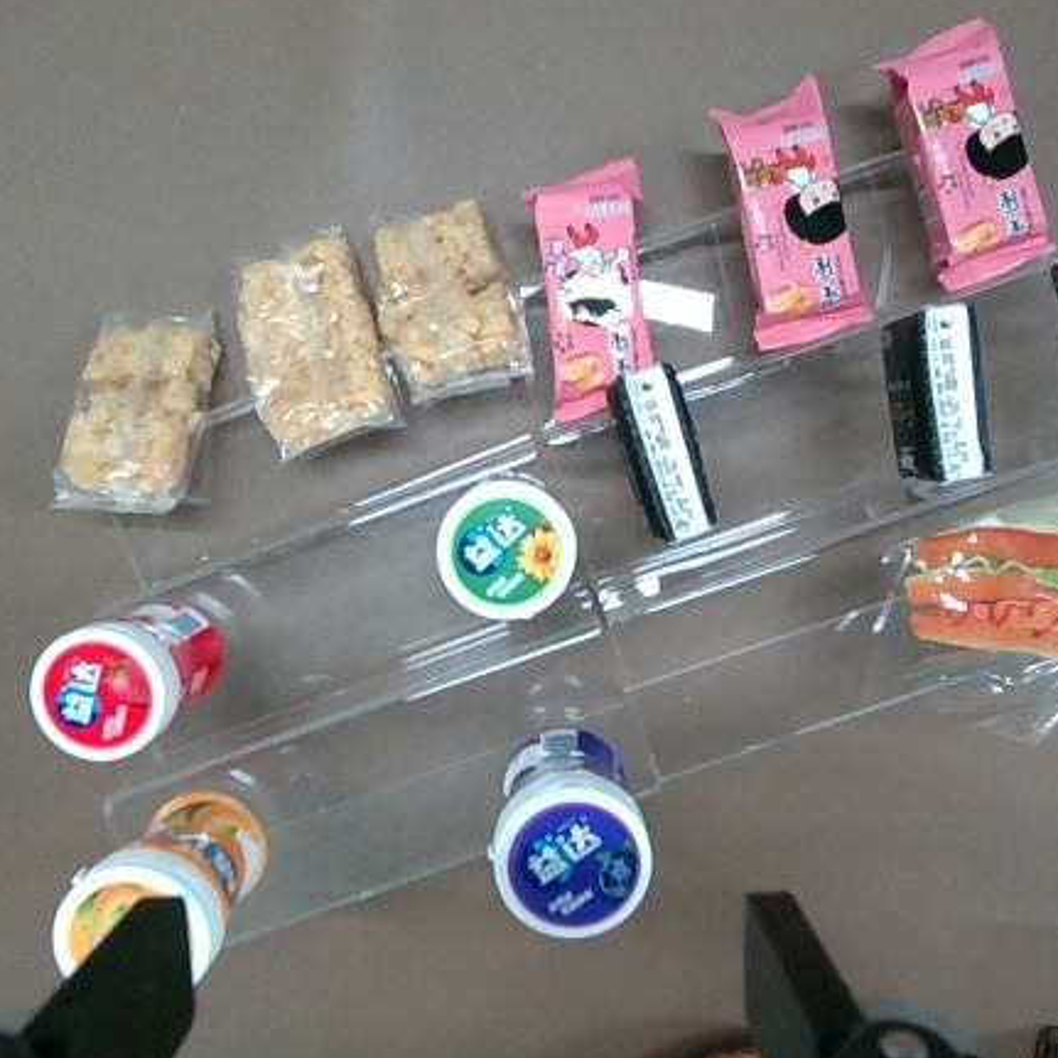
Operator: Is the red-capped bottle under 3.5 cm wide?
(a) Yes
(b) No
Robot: b
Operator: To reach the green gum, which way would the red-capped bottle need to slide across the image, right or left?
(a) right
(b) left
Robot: a
